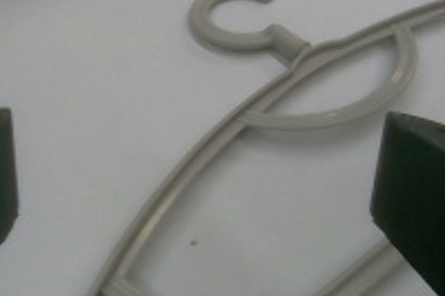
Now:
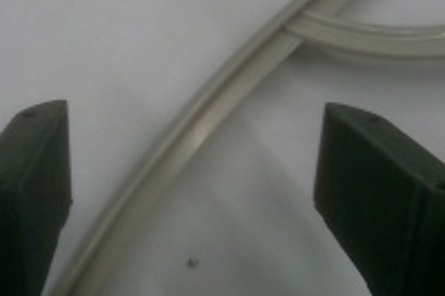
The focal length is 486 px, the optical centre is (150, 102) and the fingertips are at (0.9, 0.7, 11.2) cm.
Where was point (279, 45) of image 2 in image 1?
[233, 128]
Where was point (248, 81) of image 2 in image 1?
[217, 147]
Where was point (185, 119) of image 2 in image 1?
[179, 168]
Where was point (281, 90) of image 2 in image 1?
[237, 154]
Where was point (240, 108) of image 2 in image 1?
[212, 162]
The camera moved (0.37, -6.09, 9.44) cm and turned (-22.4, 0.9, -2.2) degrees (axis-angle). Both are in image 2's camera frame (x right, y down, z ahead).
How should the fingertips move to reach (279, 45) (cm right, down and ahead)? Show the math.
Match in image 1: (233, 128)
Lens distortion: small
Corrected for the turn = (233, 128) rotated by (22.4, -0.9, 2.2) degrees = (232, -65)
Disparity in y = -65 - 45 = -110 px
Pixels from centre = -65 - 102 = -167 px
Depth = (focal length × move down - pixels from centre × move ahead) / disparity = (486 × (-6.09) - (-167) × 9.44) / (-110) = (-2959.74 - (-1576.48)) / (-110) = -1383.26 / (-110) = 12.6 cm
Right of the camera = (x - centre x) × depth / focal length = (279 - 150) × 12.6 / 486 = 3.3 cm
Down from the camera = (y - centre y) × depth / focal length = (45 - 102) × 12.6 / 486 = -1.5 cm
Offset = (right, down, depth) - fingertips = (3.3, -1.5, 12.6) - (0.9, 0.7, 11.2) = (2.4, -2.2, 1.4) cm
Between the fingers? no
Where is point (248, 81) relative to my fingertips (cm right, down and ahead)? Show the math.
Match in image 1: (217, 147)
Lens distortion: small
Corrected for the turn = (217, 147) rotated by (22.4, -0.9, 2.2) degrees = (214, -45)
Disparity in y = -45 - 81 = -126 px
Pixels from centre = -45 - 102 = -147 px
Depth = (focal length × move down - pixels from centre × move ahead) / disparity = (486 × (-6.09) - (-147) × 9.44) / (-126) = (-2959.74 - (-1387.68)) / (-126) = -1572.06 / (-126) = 12.5 cm
Right of the camera = (x - centre x) × depth / focal length = (248 - 150) × 12.5 / 486 = 2.5 cm
Down from the camera = (y - centre y) × depth / focal length = (81 - 102) × 12.5 / 486 = -0.5 cm
Offset = (right, down, depth) - fingertips = (2.5, -0.5, 12.5) - (0.9, 0.7, 11.2) = (1.6, -1.2, 1.3) cm
Between the fingers? no
